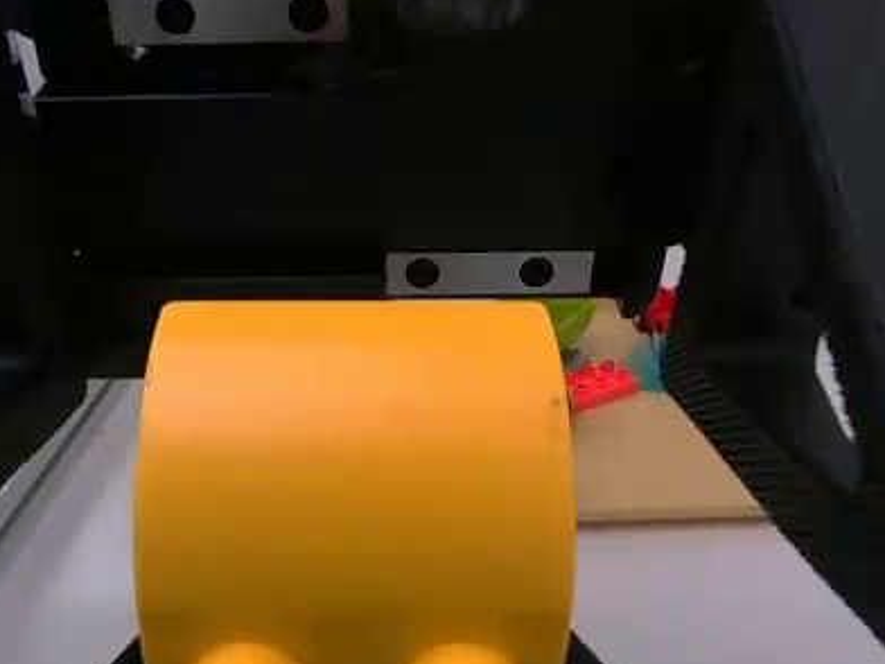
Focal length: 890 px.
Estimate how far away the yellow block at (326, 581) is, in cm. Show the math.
Real size ~ 3.0 cm
Edges: (136, 581), (572, 581)
Size in pixels = 572 - 136 = 436 px
Distance from the camera = focal length * real size / size in pixels = 890 * 3.0 / 436 = 6.1 cm
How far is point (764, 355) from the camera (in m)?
0.124
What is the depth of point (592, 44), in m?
0.118
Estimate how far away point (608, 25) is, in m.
0.117
